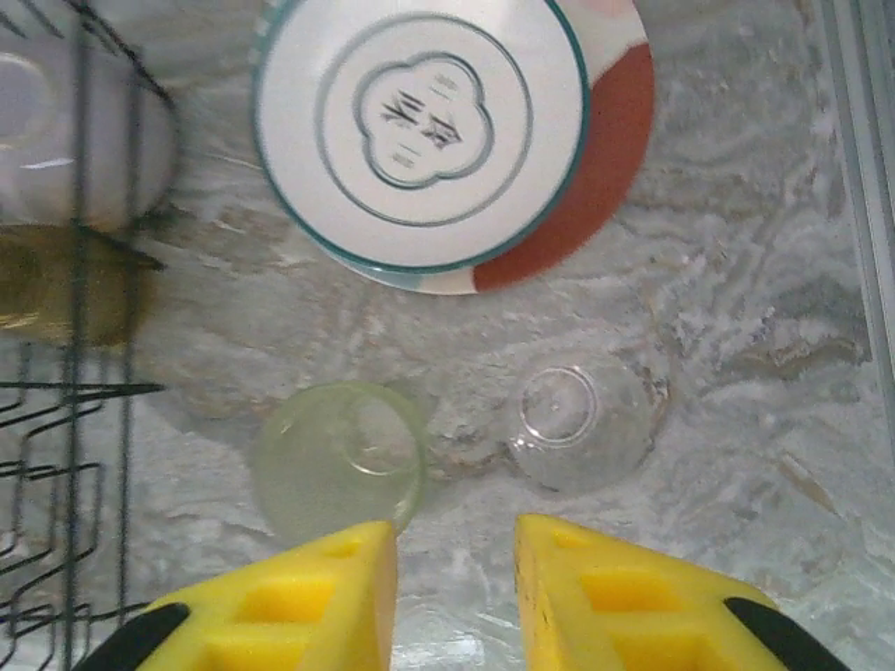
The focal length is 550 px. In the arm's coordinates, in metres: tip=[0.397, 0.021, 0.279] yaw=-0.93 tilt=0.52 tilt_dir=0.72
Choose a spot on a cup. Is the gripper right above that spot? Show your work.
Cup: pixel (340, 462)
Going straight down, the gripper lands at: (472, 421)
Gap right in the image: about -0.057 m
Gap up in the image: about -0.008 m
Image right, in the arm's axes = (cos(yaw), sin(yaw)) = (cos(-0.93), sin(-0.93)) = (0.598, -0.802)
Image up, in the arm's axes = (-sin(yaw), cos(yaw)) = (0.802, 0.598)
Move = gap right * image right + gap up * image up = -0.057 * (0.598, -0.802) + (-0.008) * (0.802, 0.598) = (-0.041, 0.041) m
Target = tip + move = (0.397, 0.021) + (-0.041, 0.041) = (0.356, 0.062) m
Length of the move = sqrt((-0.041)^2 + 0.041^2) = 0.058 m
Lined up (within 0.02 m)? 0.058 >= 0.02, so no
